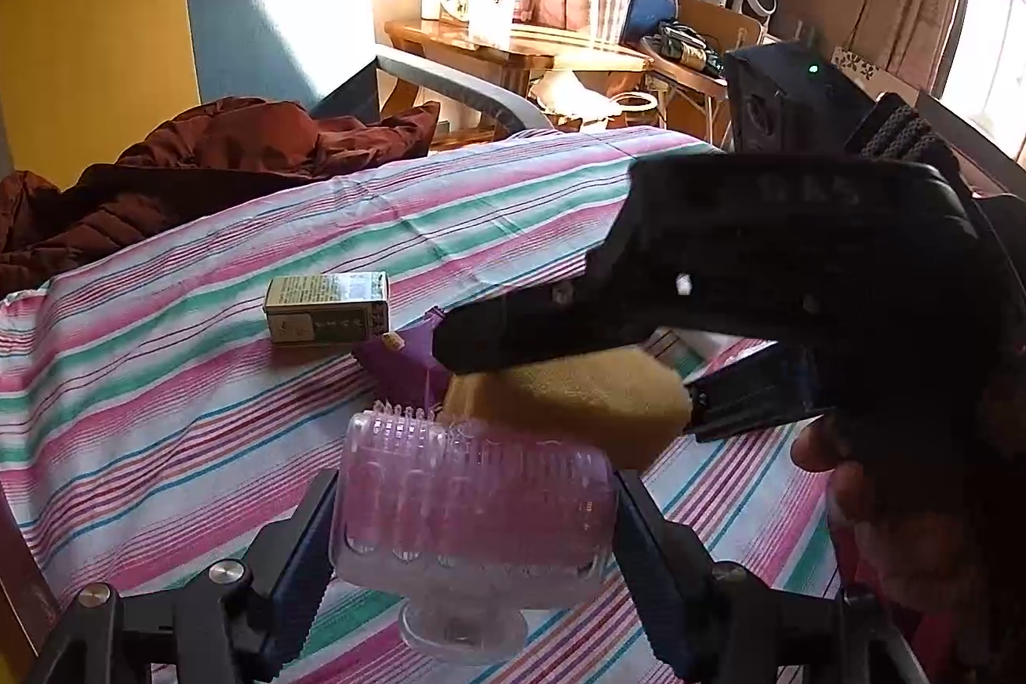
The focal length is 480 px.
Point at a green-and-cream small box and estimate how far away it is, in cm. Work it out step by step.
Position in the image: (314, 307)
Opposite edges: (325, 274), (328, 344)
Size in the image = √((328 − 325)² + (344 − 274)²) = 70 px
Physical size ≈ 4.1 cm
Distance from the camera = focal length × physical size ÷ size in the image = 480 × 4.1 ÷ 70 = 28.1 cm
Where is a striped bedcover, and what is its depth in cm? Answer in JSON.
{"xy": [140, 416], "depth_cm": 21.7}
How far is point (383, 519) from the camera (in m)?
0.10
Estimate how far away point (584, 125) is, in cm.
104.0
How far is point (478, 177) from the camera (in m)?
0.45
